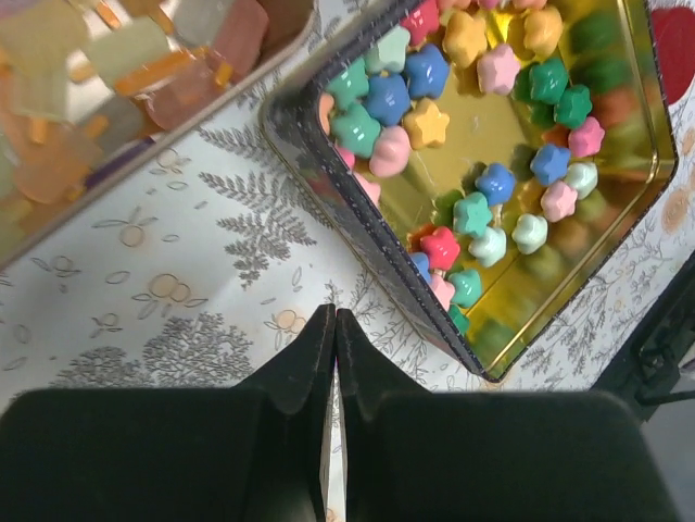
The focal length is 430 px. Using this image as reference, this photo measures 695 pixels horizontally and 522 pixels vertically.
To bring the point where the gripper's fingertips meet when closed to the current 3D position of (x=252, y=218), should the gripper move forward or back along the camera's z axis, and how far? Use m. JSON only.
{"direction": "forward", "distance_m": 0.040}

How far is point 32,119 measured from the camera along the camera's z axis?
135 millimetres

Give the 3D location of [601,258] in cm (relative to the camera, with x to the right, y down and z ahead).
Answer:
(14.5, -0.4, 23.3)

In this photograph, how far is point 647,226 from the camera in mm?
346

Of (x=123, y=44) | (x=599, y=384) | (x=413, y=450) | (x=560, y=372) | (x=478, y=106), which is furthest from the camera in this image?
(x=599, y=384)

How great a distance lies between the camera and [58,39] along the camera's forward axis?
0.134 metres

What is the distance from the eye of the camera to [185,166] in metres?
0.171

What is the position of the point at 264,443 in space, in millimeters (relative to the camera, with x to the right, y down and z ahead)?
(-6, 14, 35)

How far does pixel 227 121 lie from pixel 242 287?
0.072 m

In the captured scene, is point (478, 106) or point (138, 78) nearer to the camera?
point (138, 78)

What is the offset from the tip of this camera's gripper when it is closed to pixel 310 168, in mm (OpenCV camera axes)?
(-10, -55, 12)

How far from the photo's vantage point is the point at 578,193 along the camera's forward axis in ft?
0.853

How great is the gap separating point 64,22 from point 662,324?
48.2 cm

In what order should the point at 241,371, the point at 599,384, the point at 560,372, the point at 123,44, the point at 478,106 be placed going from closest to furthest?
1. the point at 123,44
2. the point at 241,371
3. the point at 478,106
4. the point at 560,372
5. the point at 599,384

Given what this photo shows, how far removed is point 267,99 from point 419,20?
0.243ft

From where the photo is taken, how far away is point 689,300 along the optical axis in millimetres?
398

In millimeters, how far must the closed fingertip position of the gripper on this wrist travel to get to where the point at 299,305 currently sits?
65

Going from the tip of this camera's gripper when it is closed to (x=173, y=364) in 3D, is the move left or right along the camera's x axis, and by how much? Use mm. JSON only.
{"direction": "left", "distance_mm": 72}

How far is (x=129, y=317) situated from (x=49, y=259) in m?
0.037

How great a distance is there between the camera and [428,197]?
0.226 metres

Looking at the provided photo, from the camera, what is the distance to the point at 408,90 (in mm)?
194

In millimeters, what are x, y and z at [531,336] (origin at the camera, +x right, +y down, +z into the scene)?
(102, 38, 224)

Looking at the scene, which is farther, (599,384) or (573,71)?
(599,384)

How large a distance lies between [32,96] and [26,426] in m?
0.143

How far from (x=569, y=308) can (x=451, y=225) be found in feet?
0.496

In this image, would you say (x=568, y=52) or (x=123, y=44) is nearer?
(x=123, y=44)

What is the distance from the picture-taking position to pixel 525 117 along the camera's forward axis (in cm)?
24.5
